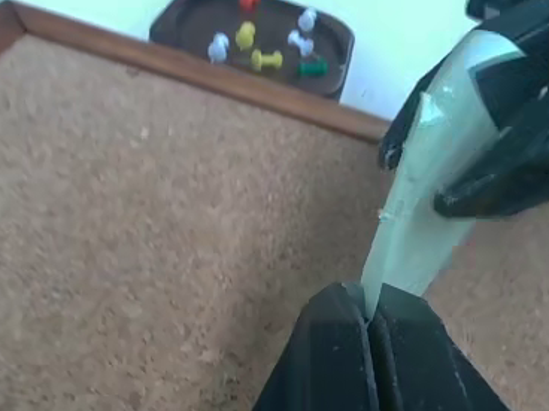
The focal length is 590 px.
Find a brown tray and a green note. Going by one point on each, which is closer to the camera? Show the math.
Brown tray: at (170, 32), depth ≈ 25.4 cm
Green note: at (424, 179), depth ≈ 10.9 cm
Depths: 10.9 < 25.4
Closer: green note
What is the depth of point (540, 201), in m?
0.12
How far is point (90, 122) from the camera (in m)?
0.20
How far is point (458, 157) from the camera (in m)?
0.11
